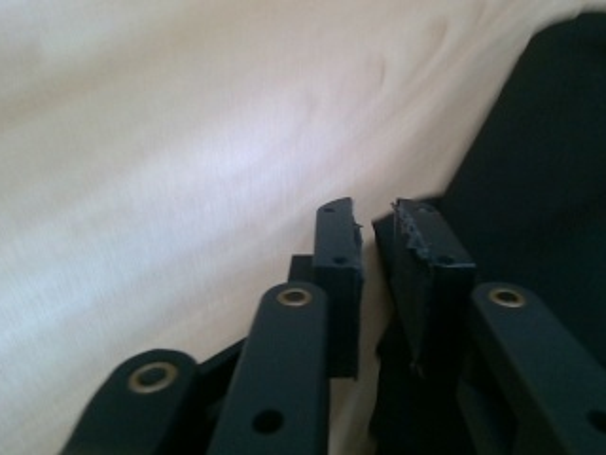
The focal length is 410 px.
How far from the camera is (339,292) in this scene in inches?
3.07

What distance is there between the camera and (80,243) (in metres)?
0.13

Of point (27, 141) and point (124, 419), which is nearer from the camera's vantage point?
point (124, 419)

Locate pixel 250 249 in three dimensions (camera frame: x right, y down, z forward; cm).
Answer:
(-1.8, 0.8, 14.7)

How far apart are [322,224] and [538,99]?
0.567ft

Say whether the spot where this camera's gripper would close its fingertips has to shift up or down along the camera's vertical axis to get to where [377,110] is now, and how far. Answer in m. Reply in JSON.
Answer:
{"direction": "up", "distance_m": 0.054}

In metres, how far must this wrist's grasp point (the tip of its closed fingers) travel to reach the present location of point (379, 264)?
0.05

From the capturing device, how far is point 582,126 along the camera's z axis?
195mm

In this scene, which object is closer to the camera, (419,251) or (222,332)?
(419,251)

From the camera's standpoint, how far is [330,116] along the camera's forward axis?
0.17m

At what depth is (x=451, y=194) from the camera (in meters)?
0.18

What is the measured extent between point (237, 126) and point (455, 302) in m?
0.11

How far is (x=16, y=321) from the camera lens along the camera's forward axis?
12.3 cm

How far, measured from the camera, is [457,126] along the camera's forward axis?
19.2 cm

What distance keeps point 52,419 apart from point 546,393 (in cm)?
12.6

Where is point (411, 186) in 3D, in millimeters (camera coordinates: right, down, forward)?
(47, -18, 175)

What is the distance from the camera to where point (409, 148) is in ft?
0.59

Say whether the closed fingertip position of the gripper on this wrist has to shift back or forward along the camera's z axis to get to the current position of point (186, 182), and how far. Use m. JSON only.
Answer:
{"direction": "forward", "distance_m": 0.037}

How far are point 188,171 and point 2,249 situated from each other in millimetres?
59

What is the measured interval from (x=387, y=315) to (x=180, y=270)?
75mm

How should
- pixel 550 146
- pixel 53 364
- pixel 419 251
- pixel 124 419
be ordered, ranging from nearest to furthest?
pixel 124 419 → pixel 419 251 → pixel 53 364 → pixel 550 146

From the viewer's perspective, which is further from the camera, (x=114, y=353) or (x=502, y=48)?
(x=502, y=48)

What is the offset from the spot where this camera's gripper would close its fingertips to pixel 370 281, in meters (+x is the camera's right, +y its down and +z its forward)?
(0.008, 0.019, 0.045)

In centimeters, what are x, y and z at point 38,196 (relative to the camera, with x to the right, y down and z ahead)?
(-8.2, -1.0, 13.4)

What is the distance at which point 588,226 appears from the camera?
0.592 feet

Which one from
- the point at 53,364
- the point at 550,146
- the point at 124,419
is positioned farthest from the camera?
the point at 550,146

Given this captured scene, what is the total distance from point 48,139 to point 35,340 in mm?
64
